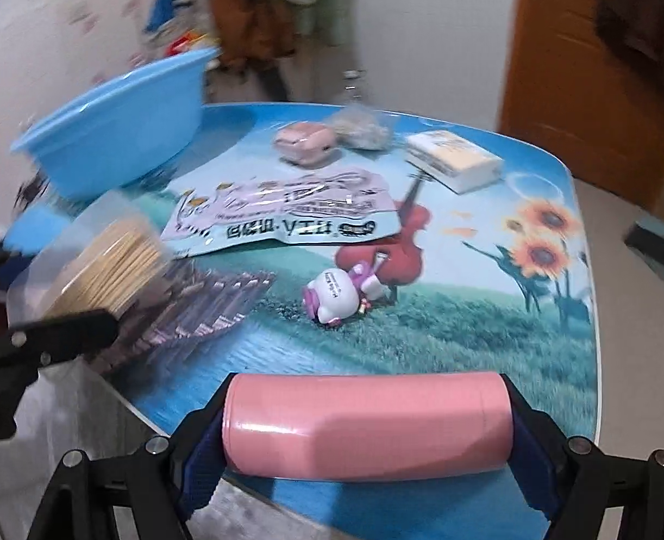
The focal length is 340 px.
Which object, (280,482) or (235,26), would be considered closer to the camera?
(280,482)

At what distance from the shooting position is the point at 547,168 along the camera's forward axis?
0.824 feet

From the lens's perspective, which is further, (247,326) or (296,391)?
(247,326)

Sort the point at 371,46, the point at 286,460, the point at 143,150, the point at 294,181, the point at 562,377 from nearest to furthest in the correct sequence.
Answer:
the point at 286,460, the point at 562,377, the point at 294,181, the point at 143,150, the point at 371,46

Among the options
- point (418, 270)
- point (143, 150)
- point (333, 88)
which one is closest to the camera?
point (418, 270)

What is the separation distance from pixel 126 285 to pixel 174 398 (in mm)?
58

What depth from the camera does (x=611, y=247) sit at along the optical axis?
912mm

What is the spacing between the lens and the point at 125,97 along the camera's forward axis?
0.201m

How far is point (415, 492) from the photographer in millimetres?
94

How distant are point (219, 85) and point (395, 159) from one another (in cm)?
116.8

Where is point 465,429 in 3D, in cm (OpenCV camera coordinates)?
(3.8, 4.7, 8.4)

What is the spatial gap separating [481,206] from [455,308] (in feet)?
0.314

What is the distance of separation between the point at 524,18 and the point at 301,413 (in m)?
1.549

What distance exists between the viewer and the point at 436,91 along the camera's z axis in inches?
53.88

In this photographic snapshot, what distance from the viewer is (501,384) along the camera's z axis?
9.0cm

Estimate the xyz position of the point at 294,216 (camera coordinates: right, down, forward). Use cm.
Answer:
(-2.2, -3.2, 19.4)

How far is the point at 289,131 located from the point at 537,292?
0.714ft

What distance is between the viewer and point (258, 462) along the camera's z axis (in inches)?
3.38

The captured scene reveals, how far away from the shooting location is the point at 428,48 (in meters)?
1.231

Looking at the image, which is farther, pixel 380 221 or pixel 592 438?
pixel 380 221

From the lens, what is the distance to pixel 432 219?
19.8cm

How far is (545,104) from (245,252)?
4.957ft

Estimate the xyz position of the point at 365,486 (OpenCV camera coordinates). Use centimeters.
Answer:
(1.0, 7.5, 9.8)
